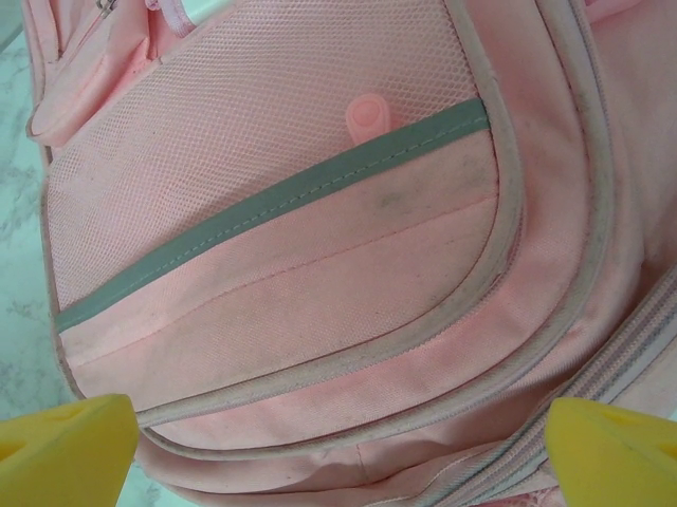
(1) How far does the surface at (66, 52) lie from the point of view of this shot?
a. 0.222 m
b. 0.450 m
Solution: a. 0.222 m
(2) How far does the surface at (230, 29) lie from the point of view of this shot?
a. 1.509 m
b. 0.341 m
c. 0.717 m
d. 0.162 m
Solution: d. 0.162 m
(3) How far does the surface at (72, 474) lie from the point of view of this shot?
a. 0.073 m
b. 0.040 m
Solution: a. 0.073 m
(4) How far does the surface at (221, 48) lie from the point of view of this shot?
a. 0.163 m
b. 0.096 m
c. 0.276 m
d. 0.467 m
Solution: a. 0.163 m
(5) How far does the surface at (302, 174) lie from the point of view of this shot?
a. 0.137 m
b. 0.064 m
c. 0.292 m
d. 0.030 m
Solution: a. 0.137 m
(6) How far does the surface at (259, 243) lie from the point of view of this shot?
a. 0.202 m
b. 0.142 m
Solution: b. 0.142 m
